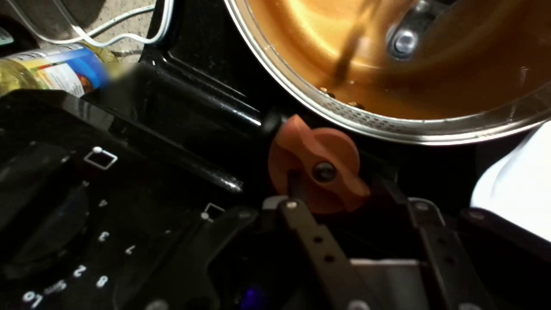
Query: Depth of the orange-topped handle @ <310, 153> from the viewer? Measure in cm. Leave out the unit.
Result: 15.5
Query: What's the depth to the stove @ <151, 185>? Measure in cm. Leave out the unit.
Result: 18.2
Query: Identify the one closer to the camera: the spot at pixel <192, 61> or the spot at pixel <286, 203>.
Result: spot at pixel <286, 203>
